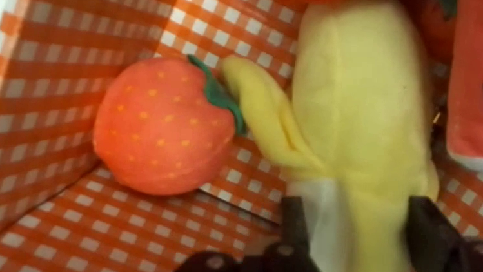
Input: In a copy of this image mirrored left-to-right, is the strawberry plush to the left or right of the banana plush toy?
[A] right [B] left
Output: [A] right
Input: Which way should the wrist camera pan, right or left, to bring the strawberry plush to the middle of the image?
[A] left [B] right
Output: [A] left
